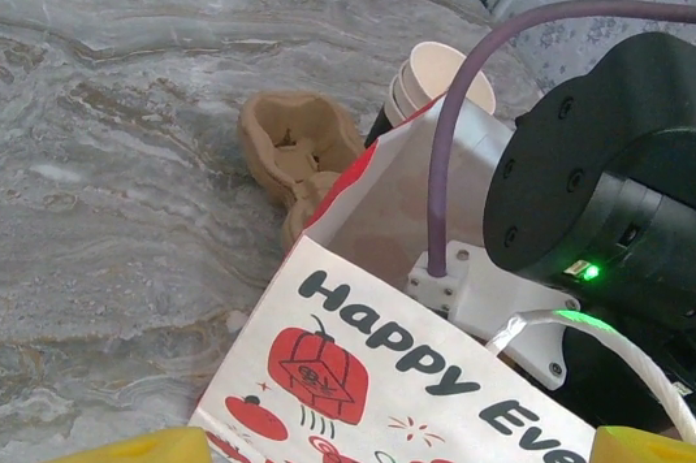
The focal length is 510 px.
(1) If this scene were split into depth-ordered layers for compositing, would the layer for the white paper cup seen at (433, 61) sit above the layer for the white handle seen at (677, 409)?
(A) no (B) yes
Solution: (A)
(2) Dragging both straight at the camera, does the white paper cup seen at (433, 61) reach it after the white handle seen at (677, 409)?
(A) yes (B) no
Solution: (A)
(3) If the image is rotated 180 degrees, which side of the white paper cup seen at (433, 61) does the white handle seen at (677, 409) end up on: left or right?
(A) left (B) right
Solution: (A)
(4) On a mirror-reversed display of this view, which side of the white handle seen at (677, 409) would the white paper cup seen at (433, 61) show up on, right or left?
(A) left (B) right
Solution: (B)
